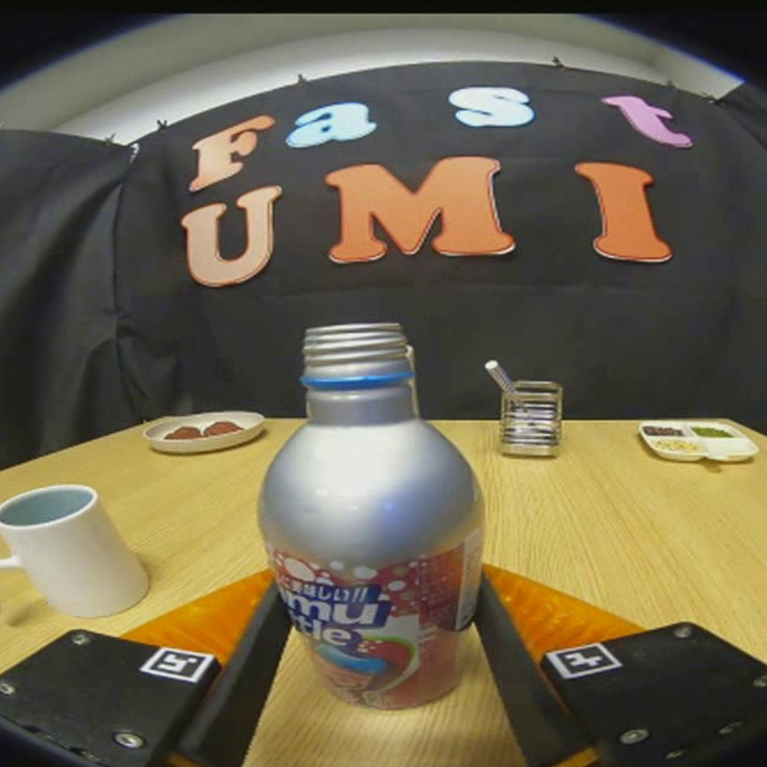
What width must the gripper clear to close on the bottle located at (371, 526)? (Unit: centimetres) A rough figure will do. Around 6 centimetres across.
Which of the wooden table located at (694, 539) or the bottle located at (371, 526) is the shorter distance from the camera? The bottle is nearer.
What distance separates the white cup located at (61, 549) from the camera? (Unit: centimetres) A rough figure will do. Around 17 centimetres.
